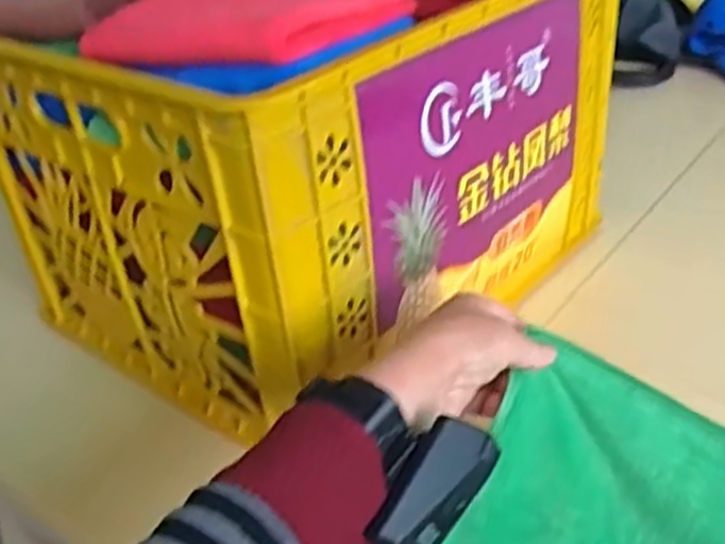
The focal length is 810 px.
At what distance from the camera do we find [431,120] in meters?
0.556

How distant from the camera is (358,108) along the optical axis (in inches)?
19.68

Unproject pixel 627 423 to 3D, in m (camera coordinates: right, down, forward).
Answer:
(0.158, 0.090, 0.476)

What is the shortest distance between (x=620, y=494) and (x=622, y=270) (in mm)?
357

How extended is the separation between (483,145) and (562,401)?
0.220 meters

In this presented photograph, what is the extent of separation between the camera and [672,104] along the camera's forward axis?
116.1 cm

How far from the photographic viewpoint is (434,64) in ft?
1.794

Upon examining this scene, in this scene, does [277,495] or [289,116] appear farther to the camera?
[289,116]

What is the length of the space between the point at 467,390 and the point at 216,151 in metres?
0.198

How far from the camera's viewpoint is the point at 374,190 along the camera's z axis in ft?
1.750

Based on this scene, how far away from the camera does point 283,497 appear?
1.169 feet

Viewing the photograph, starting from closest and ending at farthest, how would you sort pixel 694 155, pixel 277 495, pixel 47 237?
1. pixel 277 495
2. pixel 47 237
3. pixel 694 155

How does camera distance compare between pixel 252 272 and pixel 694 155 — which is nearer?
pixel 252 272

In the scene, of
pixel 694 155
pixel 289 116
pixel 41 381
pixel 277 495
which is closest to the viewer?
pixel 277 495

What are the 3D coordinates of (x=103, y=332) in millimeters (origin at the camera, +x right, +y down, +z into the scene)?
(-237, 55, 744)

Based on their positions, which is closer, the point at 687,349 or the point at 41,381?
the point at 687,349

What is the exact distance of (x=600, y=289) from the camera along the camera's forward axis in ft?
2.501

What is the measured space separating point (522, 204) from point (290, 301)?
0.274 meters

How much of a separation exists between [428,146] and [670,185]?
47.1 cm

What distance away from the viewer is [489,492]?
46.4cm

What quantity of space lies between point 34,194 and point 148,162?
0.204 meters

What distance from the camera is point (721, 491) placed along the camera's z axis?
1.484 ft

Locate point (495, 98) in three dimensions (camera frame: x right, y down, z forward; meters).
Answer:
(0.102, -0.133, 0.614)
